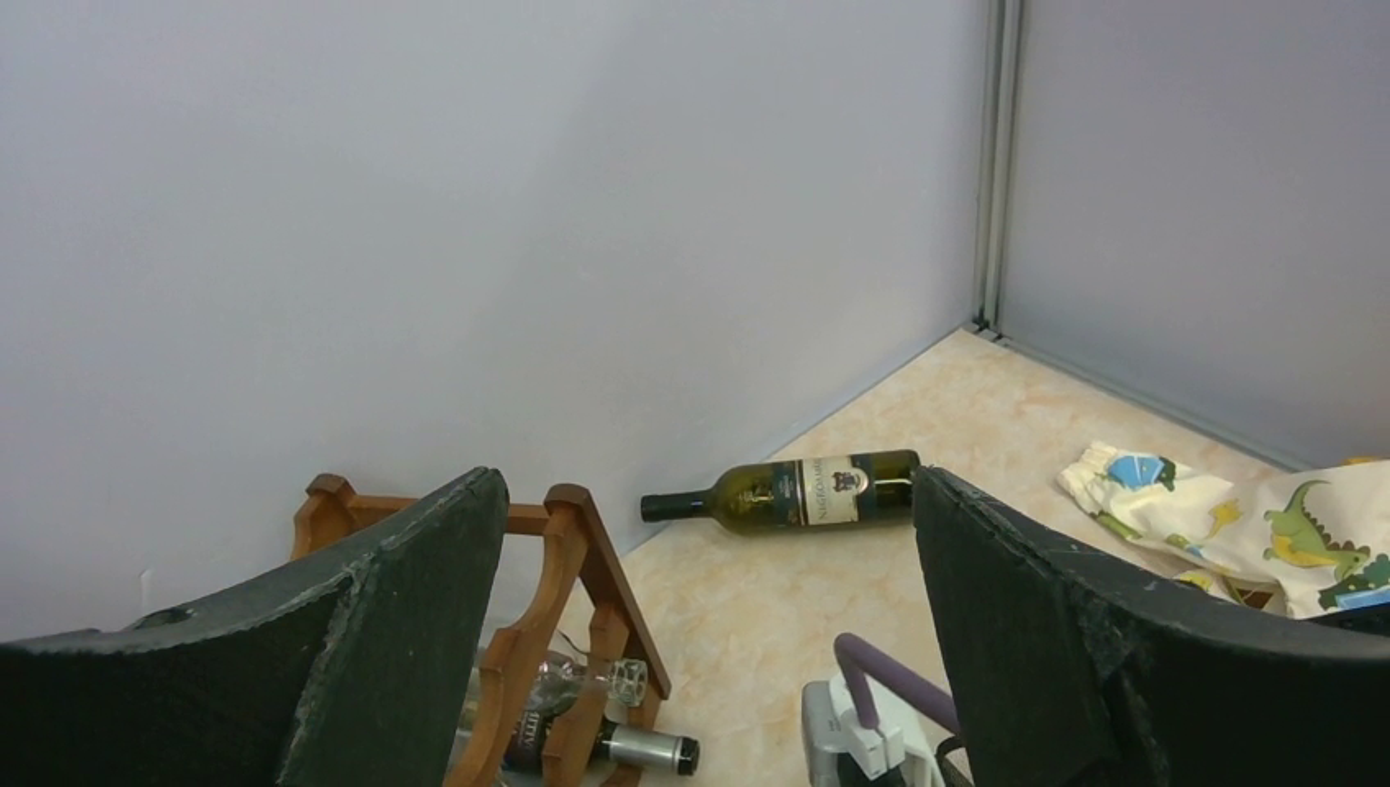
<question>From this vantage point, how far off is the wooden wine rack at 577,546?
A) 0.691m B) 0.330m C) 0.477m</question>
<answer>C) 0.477m</answer>
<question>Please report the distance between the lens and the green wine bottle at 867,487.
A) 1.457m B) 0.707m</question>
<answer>B) 0.707m</answer>
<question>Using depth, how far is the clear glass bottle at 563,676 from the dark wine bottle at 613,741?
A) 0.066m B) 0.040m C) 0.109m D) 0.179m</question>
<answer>C) 0.109m</answer>
